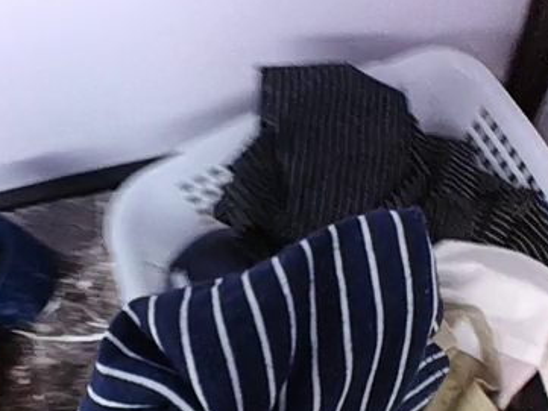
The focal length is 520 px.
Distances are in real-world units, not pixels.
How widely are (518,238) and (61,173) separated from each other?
39.4 centimetres

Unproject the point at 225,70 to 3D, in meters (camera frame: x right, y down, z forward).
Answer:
(-0.034, -0.098, 0.369)

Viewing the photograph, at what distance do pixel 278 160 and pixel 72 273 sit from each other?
23.0 cm

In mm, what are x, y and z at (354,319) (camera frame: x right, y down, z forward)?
(15, 20, 91)

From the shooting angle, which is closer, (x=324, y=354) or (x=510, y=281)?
(x=324, y=354)

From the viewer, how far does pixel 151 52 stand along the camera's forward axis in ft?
1.11

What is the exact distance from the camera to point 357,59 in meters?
0.38

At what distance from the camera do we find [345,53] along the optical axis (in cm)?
36.7

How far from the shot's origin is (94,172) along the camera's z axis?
0.47 m

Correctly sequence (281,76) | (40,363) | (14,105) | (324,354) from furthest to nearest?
(40,363) → (14,105) → (281,76) → (324,354)

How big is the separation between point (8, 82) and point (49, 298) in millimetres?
184

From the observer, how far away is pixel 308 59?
1.209 ft

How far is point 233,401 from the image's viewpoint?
0.08 meters

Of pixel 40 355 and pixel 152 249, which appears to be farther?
pixel 40 355

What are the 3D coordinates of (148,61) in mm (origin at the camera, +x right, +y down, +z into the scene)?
(-86, -102, 348)

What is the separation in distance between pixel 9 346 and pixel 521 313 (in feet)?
1.30

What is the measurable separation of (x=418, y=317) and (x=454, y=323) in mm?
188

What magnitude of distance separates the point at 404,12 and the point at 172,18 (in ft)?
0.51

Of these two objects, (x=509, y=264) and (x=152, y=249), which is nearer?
(x=509, y=264)

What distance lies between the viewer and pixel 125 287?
0.954 ft

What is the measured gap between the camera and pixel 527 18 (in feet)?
1.13

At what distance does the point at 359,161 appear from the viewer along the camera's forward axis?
295mm

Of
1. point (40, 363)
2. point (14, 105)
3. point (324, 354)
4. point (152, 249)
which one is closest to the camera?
point (324, 354)
